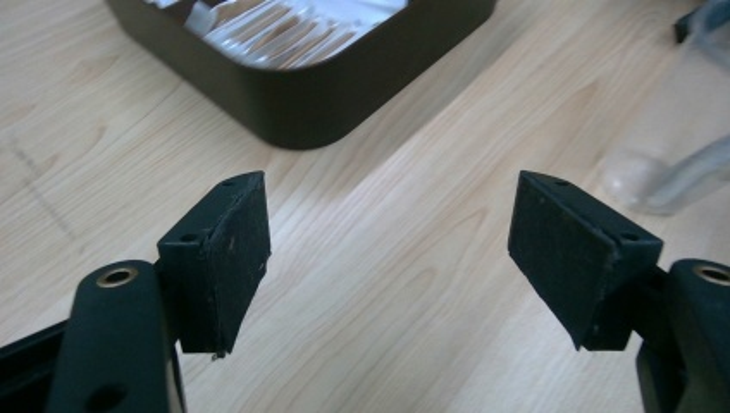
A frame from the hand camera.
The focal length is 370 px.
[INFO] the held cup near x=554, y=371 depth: no held cup in this image
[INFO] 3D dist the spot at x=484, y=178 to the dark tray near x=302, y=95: 11.8 cm
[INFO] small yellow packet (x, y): small yellow packet not visible
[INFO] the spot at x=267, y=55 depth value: 21.0 cm
